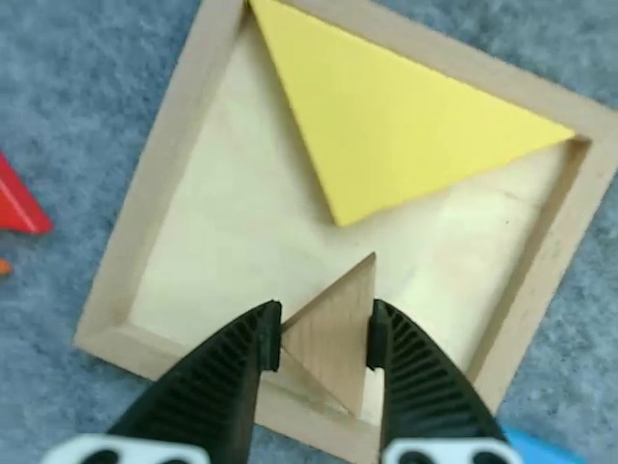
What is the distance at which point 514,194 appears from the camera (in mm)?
125

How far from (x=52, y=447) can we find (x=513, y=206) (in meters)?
0.16

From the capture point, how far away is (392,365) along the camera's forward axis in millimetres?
96

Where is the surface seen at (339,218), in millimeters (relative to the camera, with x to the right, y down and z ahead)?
(5, -4, 120)

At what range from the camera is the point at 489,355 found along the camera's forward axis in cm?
12.4

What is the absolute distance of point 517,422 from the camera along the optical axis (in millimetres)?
134

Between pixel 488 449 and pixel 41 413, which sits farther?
pixel 41 413

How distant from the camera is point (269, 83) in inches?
4.90

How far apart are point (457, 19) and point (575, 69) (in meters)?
0.04

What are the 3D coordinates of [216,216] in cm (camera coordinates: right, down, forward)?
(-3.1, -0.5, 12.9)

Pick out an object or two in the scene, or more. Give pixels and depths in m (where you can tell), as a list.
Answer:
- yellow triangle [386,126]: 0.117 m
- small wooden triangle [334,363]
- square wooden tray [154,193]: 0.123 m

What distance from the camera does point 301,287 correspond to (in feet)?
0.43

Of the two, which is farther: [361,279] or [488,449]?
[361,279]

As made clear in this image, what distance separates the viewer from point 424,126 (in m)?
0.12

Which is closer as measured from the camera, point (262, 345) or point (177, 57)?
point (262, 345)

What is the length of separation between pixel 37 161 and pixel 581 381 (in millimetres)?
176

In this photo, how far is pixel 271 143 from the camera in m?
0.13

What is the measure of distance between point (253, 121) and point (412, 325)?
72 mm
